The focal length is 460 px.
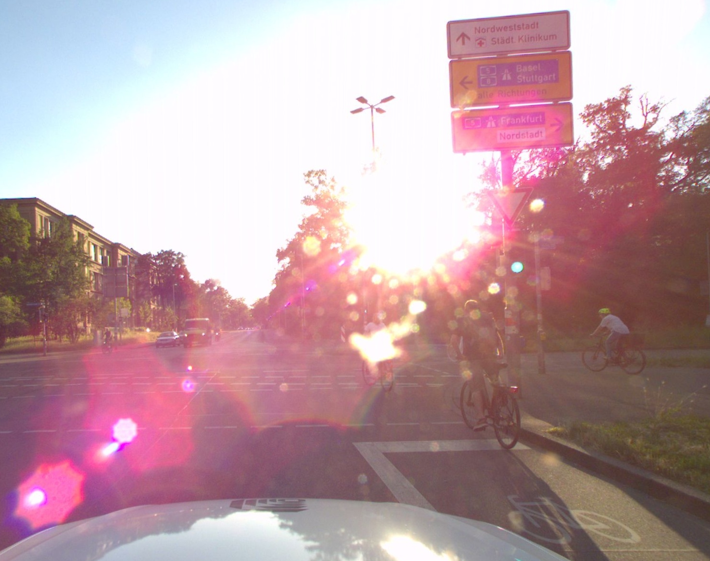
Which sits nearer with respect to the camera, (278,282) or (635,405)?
(635,405)

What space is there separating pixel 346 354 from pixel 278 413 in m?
14.1

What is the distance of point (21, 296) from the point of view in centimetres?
3694

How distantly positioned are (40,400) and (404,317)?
3843cm

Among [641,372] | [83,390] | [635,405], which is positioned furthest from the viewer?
[641,372]

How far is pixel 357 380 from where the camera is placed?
1244 centimetres

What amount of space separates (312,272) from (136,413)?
44.4m

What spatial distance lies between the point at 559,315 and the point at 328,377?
1276 inches

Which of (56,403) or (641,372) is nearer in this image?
(56,403)

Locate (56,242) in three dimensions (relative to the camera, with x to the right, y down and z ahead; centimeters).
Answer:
(-2733, -357, 3821)

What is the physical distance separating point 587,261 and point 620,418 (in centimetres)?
3433

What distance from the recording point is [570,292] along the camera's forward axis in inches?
1608

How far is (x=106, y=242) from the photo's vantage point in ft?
227

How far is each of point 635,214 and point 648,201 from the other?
250 inches

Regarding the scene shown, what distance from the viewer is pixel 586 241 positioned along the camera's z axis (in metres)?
38.9

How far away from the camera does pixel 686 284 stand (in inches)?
1605

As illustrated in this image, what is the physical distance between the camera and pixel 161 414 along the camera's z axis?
7.49 metres

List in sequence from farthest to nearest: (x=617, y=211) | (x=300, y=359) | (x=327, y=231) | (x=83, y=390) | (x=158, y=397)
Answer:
(x=327, y=231), (x=617, y=211), (x=300, y=359), (x=83, y=390), (x=158, y=397)

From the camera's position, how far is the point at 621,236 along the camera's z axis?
41.2 m

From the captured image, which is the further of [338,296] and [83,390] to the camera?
[338,296]

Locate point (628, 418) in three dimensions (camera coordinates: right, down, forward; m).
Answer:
(3.56, 1.88, 7.03)

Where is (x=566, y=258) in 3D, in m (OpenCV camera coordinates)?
(15.14, -1.39, 39.07)

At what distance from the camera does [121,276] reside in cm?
3705
